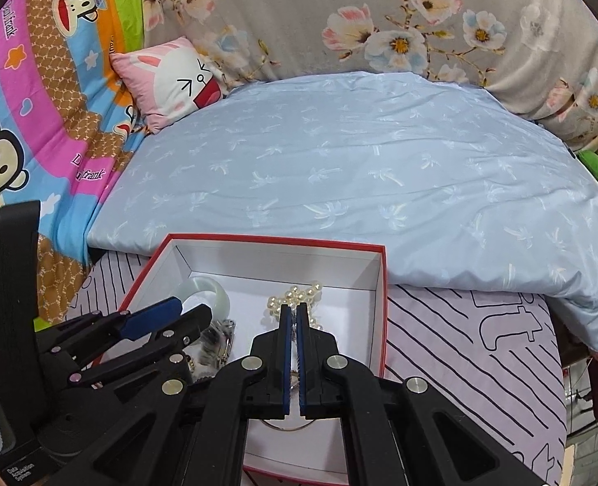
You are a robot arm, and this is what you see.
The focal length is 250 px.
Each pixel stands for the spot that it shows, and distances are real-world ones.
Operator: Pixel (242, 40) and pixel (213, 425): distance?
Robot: 1040 mm
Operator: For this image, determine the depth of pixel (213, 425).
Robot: 48 mm
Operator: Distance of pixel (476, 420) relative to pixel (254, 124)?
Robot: 637 mm
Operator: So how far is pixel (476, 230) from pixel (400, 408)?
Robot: 264 mm
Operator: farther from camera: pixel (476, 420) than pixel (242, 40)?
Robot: no
